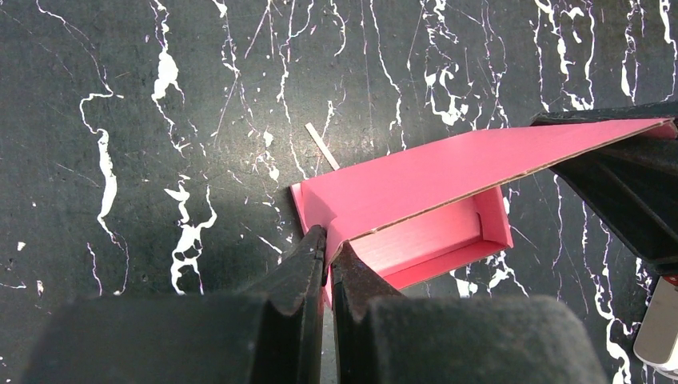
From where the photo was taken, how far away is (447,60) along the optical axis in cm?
25.1

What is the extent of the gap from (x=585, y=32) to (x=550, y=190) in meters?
0.138

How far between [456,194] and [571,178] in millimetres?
98

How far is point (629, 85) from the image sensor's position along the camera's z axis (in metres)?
0.302

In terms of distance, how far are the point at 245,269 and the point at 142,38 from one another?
0.147 m

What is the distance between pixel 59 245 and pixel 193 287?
2.89 inches

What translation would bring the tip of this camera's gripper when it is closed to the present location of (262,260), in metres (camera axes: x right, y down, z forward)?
(-0.041, 0.023, 0.065)

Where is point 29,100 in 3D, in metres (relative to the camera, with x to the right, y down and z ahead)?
(-0.161, -0.050, 0.181)

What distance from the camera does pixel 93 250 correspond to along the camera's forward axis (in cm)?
18.9

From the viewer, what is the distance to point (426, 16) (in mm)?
246

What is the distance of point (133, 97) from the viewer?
19.5 cm

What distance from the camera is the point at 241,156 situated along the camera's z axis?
211 mm

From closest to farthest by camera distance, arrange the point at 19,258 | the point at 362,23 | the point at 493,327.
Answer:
the point at 493,327
the point at 19,258
the point at 362,23

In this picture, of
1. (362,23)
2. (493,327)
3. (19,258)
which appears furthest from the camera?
(362,23)

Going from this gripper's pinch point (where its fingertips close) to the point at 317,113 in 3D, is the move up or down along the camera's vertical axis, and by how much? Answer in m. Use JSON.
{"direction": "up", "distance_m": 0.071}

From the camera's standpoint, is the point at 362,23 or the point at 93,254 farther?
the point at 362,23

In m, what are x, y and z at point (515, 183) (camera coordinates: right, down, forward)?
(0.142, -0.009, 0.268)

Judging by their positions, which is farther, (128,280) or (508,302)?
(128,280)

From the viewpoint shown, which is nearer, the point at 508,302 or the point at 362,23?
the point at 508,302

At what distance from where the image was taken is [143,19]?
0.642 feet

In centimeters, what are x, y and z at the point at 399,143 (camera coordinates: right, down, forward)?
(4.6, -3.6, 24.0)

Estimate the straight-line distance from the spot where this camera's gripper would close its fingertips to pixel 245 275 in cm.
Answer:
8.7

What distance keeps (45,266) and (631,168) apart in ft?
0.933

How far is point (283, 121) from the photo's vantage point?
218 mm

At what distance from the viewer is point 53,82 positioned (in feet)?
0.603

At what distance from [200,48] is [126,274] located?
5.43 inches

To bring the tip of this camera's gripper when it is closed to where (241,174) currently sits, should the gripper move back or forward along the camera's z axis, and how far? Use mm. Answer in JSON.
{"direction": "forward", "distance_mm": 62}
